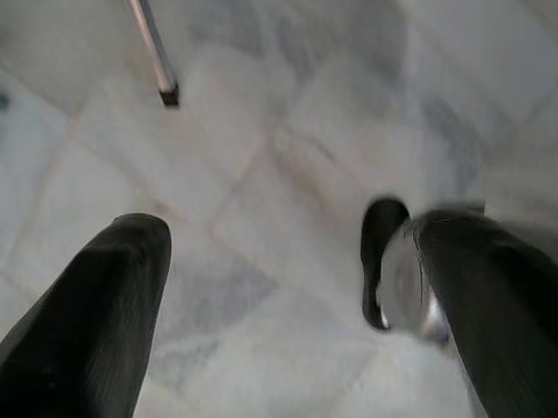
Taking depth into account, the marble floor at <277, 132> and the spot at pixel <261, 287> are 23.2 cm apart.
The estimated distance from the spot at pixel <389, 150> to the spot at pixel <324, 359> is 32.6 cm.
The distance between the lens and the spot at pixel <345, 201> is 62.3 cm.
